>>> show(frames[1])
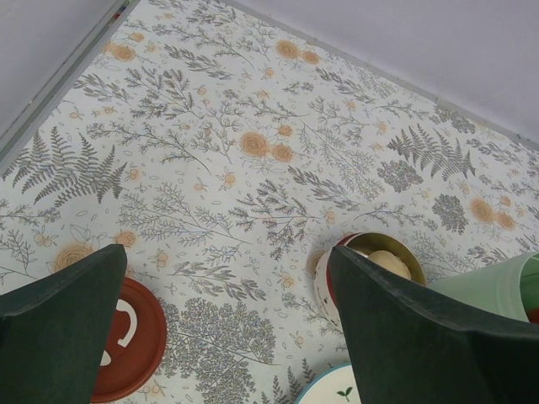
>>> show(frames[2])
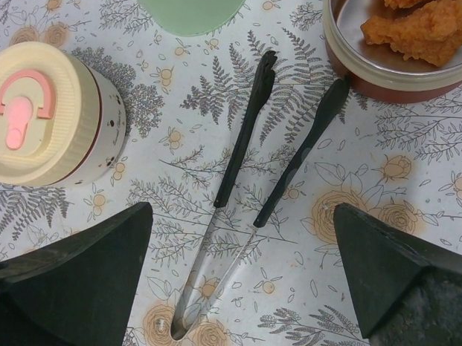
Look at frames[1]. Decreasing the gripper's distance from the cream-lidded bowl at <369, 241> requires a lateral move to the right.
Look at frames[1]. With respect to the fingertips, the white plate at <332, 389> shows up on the right side of the frame.
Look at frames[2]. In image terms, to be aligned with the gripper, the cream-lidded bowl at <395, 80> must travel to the left.
